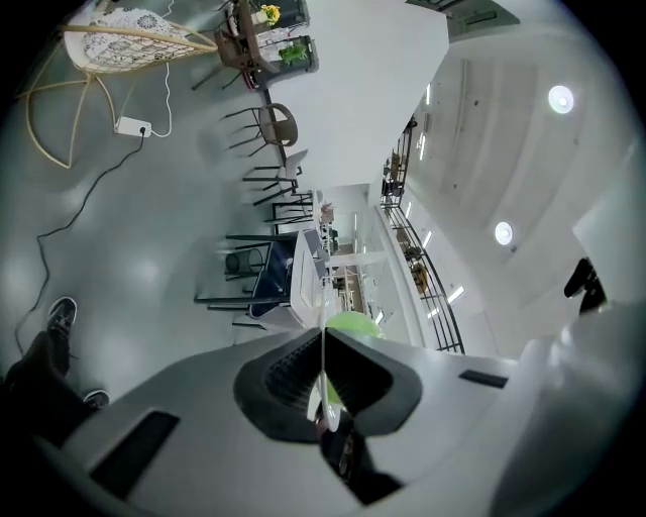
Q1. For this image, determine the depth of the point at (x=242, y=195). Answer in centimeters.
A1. 157.4 cm

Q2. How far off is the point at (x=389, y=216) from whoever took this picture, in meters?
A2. 5.520 m

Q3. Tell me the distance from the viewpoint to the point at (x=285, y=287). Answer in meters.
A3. 1.426 m

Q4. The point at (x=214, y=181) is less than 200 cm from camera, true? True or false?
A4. true

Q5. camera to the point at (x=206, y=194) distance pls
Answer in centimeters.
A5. 102.8 cm

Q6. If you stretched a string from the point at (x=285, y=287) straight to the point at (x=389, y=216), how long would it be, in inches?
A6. 209.8 in

